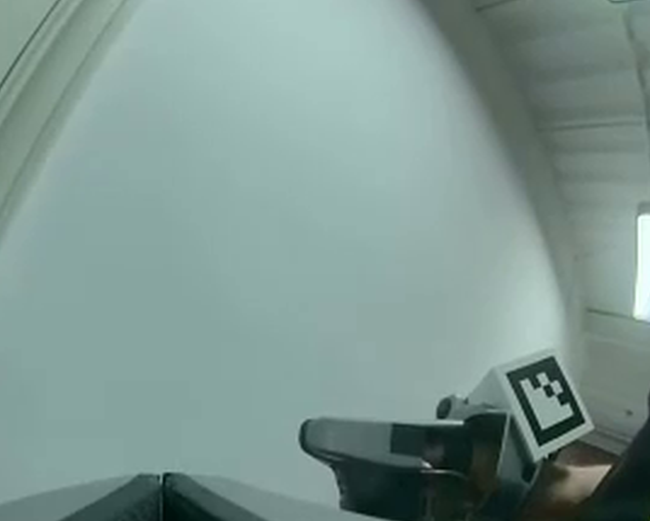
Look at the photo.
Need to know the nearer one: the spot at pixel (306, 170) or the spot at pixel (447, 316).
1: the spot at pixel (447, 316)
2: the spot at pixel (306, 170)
2
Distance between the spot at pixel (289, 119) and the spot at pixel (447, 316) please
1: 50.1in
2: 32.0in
2
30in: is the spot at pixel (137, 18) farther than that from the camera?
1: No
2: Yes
1
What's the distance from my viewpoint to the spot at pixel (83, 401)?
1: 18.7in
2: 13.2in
1
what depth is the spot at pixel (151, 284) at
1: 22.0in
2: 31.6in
1
